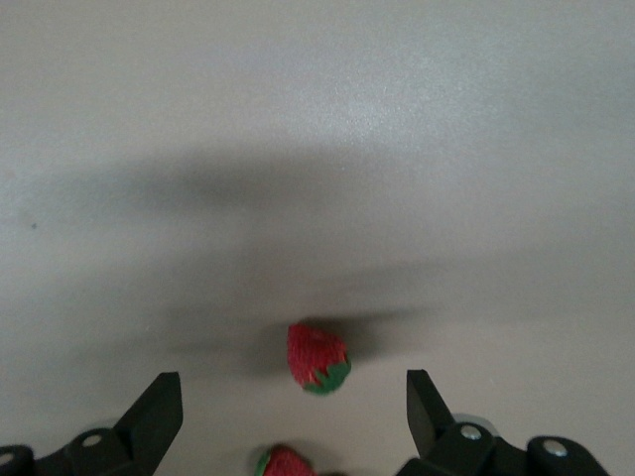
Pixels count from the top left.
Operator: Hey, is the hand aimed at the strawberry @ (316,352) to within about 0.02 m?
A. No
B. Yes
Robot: B.
